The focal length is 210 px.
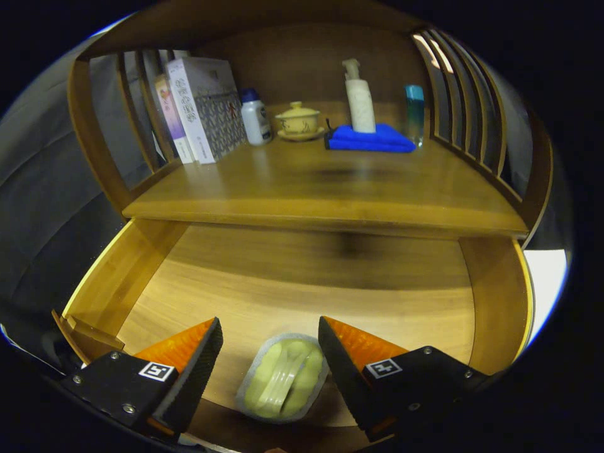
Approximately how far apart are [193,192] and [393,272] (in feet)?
0.922

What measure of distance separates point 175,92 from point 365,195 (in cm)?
33.0

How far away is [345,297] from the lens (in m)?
0.222

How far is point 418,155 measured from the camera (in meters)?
0.282

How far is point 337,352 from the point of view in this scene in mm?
96

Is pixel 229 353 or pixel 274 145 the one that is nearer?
pixel 229 353

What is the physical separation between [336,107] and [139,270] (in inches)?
20.44

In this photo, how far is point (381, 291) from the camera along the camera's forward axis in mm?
225

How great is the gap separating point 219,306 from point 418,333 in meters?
0.240

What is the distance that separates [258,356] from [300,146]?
33.9cm

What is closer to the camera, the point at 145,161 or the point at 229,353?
the point at 229,353

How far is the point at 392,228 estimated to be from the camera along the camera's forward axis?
6.39 inches

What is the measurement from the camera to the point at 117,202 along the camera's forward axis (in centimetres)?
20.8

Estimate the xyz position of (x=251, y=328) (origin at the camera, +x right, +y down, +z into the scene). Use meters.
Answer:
(-0.051, 0.128, 0.196)

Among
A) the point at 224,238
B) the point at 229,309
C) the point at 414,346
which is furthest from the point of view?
the point at 224,238

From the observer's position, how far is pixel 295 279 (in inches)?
9.76

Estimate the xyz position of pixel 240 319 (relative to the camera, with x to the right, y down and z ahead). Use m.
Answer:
(-0.067, 0.122, 0.204)

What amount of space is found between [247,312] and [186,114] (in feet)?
1.124

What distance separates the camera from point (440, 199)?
0.179 meters

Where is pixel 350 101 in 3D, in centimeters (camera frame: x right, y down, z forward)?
(10.2, -26.3, 30.8)

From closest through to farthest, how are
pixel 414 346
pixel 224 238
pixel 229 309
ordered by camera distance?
pixel 414 346, pixel 229 309, pixel 224 238

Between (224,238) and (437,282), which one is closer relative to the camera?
(437,282)

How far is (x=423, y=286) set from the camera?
0.223 meters
